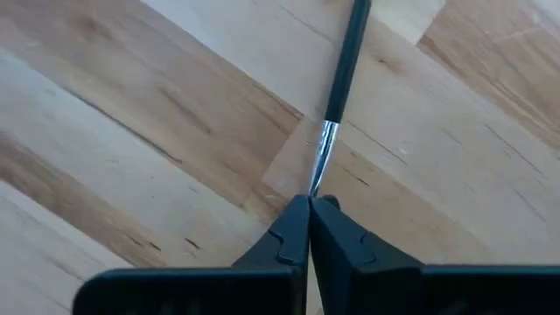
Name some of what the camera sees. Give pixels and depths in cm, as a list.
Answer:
- brush [344,67]: 8.6 cm

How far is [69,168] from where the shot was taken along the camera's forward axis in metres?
0.085

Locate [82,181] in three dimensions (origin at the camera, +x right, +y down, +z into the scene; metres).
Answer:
(-0.062, 0.007, 0.086)

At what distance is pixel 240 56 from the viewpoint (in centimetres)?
8.4

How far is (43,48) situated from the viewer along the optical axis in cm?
8.1

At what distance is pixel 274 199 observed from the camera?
3.57 inches

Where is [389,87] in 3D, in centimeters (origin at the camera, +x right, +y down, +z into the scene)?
(3.3, -2.2, 8.8)

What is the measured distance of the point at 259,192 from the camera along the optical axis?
90 millimetres

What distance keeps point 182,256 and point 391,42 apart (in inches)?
3.70

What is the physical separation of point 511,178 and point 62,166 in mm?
144

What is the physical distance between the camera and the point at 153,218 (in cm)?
8.9

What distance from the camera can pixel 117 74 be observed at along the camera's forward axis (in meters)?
0.083

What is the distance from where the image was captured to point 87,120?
0.276 ft

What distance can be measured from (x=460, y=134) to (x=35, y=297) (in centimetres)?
14.6
